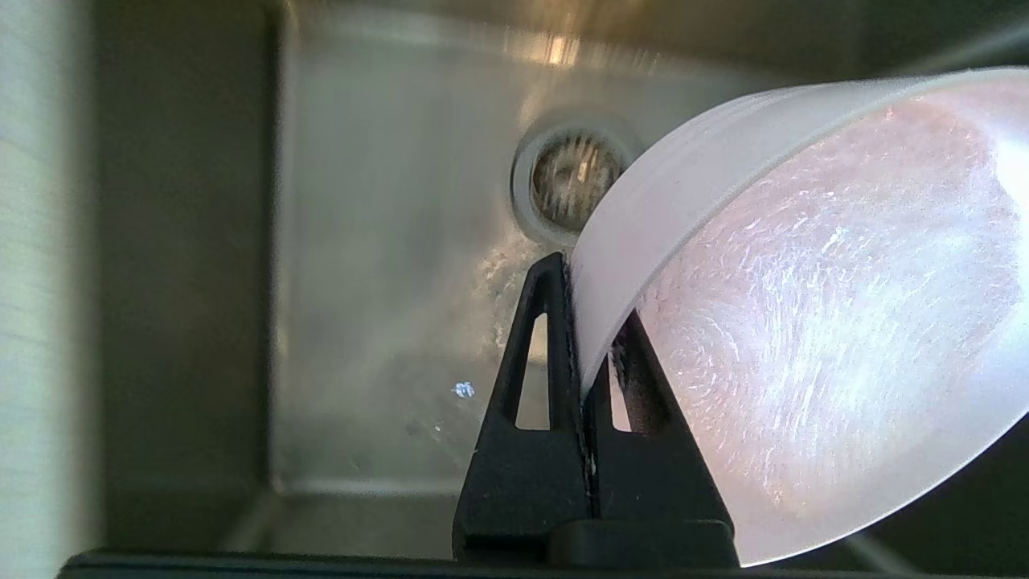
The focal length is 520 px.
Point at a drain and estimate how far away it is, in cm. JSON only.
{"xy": [580, 147], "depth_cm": 44.0}
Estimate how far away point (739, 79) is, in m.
0.440
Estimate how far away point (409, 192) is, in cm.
42.2
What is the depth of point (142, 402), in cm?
23.0
